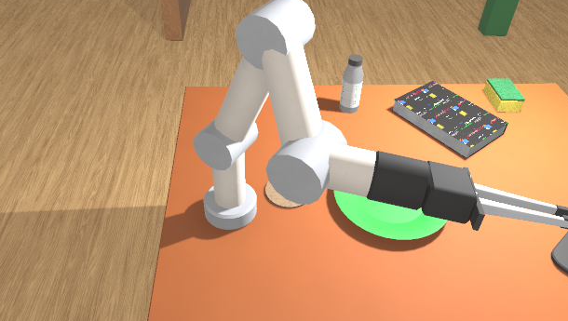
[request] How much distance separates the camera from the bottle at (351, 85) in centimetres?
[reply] Approx. 96.5 cm.
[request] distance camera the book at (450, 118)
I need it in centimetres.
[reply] Approx. 95.9 cm.
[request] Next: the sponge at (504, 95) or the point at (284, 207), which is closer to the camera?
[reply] The point at (284, 207).
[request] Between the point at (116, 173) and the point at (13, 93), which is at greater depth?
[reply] The point at (13, 93).
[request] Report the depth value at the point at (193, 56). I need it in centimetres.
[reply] Approx. 242.8 cm.
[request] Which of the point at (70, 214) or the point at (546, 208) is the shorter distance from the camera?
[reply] The point at (546, 208).
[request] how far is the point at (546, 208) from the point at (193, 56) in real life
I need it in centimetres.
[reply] Approx. 217.3 cm.
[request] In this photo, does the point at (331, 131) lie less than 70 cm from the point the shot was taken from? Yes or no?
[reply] Yes.
